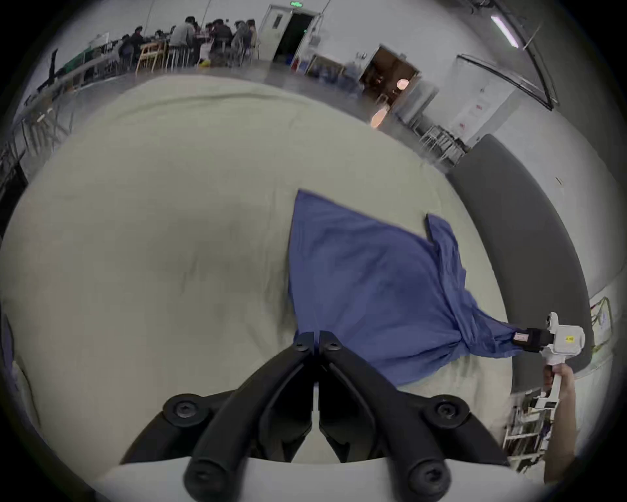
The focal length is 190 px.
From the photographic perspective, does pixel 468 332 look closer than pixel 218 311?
No

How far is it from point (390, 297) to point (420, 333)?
0.099m

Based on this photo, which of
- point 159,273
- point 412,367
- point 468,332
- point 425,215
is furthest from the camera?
point 425,215

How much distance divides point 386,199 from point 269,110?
1.568 feet

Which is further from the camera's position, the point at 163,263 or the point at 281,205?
the point at 281,205

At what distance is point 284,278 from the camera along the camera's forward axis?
0.251 meters

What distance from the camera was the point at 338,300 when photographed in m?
0.267

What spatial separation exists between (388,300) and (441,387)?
0.781 ft

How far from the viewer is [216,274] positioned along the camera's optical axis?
0.216m

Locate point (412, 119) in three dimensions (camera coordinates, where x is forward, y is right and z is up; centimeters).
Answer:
(453.5, 322.3, 431.6)

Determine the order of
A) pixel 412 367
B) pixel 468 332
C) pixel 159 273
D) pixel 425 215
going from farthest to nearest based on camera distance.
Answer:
pixel 425 215, pixel 468 332, pixel 412 367, pixel 159 273

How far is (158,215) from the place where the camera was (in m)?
0.212

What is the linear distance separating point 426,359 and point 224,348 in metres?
0.343

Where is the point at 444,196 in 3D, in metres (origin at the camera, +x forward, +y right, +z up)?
(0.765, 0.659, 0.278)

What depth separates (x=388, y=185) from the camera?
0.519 m

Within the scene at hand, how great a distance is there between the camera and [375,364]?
0.186 metres

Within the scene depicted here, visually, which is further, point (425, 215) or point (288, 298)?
point (425, 215)

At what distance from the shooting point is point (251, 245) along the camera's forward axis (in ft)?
0.837

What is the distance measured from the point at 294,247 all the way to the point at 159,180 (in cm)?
26.9

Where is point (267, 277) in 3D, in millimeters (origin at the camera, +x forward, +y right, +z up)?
(242, -62, -35)

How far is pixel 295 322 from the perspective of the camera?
0.229 metres

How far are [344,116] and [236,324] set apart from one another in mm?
968

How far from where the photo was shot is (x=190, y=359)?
15.6 cm
